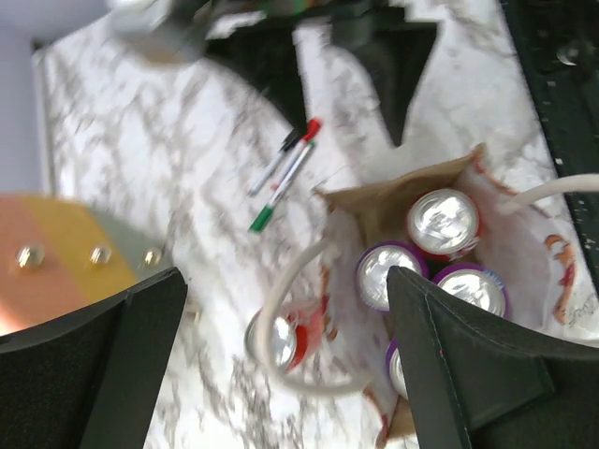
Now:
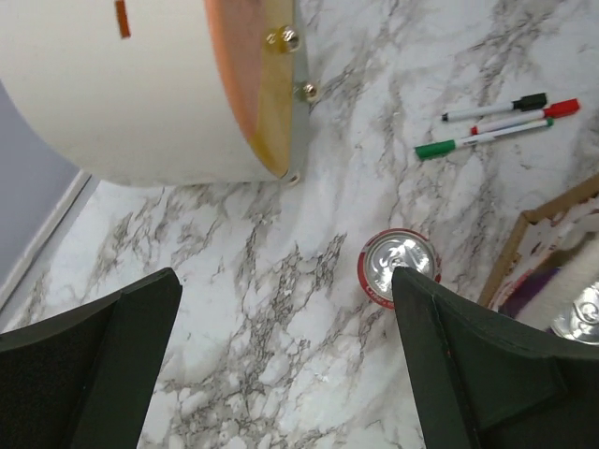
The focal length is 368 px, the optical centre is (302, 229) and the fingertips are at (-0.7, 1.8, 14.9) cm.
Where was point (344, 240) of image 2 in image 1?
[257, 326]
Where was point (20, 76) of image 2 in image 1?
out of view
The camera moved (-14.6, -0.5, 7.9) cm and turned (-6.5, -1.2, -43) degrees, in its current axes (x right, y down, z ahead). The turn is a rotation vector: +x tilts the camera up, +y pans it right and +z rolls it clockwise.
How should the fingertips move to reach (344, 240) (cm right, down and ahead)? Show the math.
In image 1: (257, 326)
Lens distortion: small
Without the rotation = (257, 326) rotated by (6.5, 1.2, 43) degrees = (227, 234)
Parallax in x = 227 - 344 = -117 px
Pixels from centre = 227 - 302 = -75 px
Depth = (focal length × move right - pixels from centre × move ahead) / parallax = (368 × (-14.6) - (-75) × 7.9) / (-117) = (-5372.8 - (-592.5)) / (-117) = -4780.3 / (-117) = 40.9 cm
Right of the camera = (x - centre x) × depth / focal length = (344 - 302) × 40.9 / 368 = 4.7 cm
Down from the camera = (y - centre y) × depth / focal length = (240 - 229) × 40.9 / 368 = 1.2 cm
Offset = (right, down, depth) - fingertips = (4.7, 1.2, 40.9) - (-0.7, 1.8, 14.9) = (5.4, -0.6, 26.0) cm
Would the fingertips close on that exact spot? no
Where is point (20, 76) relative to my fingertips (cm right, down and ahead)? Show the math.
In image 1: out of view, so can't triangulate
Estimated depth ≈ 24.8 cm
Right of the camera ≈ -19.3 cm
Down from the camera ≈ -10.5 cm
Offset = (right, down, depth) - fingertips = (-19.3, -10.5, 24.8) - (-0.7, 1.8, 14.9) = (-18.6, -12.3, 9.9) cm
Would the fingertips close on that exact spot? no
